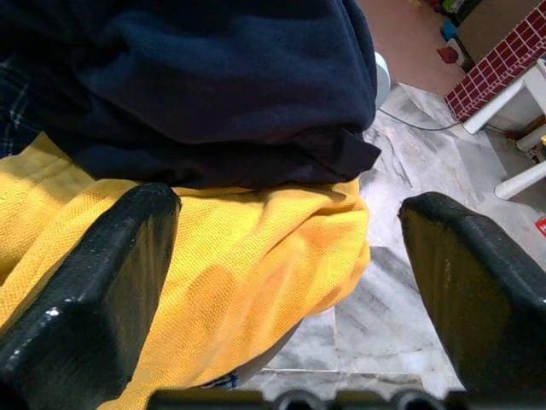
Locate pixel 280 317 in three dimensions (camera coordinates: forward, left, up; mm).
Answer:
(174, -4, -57)

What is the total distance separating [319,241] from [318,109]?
70 mm

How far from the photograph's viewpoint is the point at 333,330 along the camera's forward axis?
0.903 m

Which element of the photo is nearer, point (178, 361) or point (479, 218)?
point (479, 218)

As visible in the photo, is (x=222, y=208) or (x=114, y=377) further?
(x=222, y=208)

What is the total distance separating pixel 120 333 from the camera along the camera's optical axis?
0.066 meters

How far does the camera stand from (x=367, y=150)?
187mm

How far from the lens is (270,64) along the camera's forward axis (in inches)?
5.13

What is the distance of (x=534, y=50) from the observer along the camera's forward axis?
1.455 metres

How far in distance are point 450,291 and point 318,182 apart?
11.8cm

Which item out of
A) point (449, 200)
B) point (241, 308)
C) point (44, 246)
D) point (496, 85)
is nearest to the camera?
point (449, 200)

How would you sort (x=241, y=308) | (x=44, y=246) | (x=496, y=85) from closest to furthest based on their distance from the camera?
(x=44, y=246) → (x=241, y=308) → (x=496, y=85)

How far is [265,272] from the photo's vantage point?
158 millimetres

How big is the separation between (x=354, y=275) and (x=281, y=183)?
0.255ft

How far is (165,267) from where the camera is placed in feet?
0.326

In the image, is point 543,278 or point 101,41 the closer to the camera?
point 543,278

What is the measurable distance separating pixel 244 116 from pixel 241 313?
8.4cm

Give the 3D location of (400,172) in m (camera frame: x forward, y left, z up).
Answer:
(1.371, -0.512, 0.119)

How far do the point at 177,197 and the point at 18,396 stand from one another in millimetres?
61

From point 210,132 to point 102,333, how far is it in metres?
0.099

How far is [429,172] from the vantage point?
144.9 cm

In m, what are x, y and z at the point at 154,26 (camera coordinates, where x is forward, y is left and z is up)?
(0.119, 0.040, 0.061)

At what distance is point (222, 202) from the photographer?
6.34 inches
